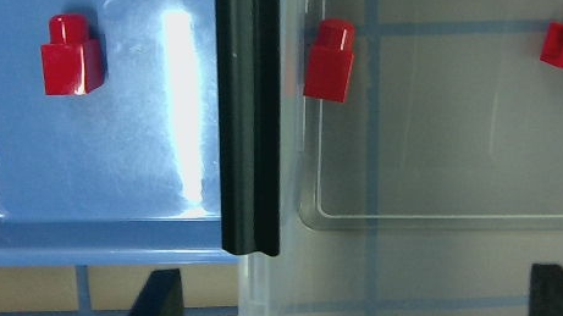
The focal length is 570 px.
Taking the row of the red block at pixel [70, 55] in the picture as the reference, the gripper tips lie below it.
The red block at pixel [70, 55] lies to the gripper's left.
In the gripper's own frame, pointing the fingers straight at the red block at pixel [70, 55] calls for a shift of 18.2 cm to the left and 4.4 cm up.
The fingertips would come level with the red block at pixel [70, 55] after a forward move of 24.3 cm.
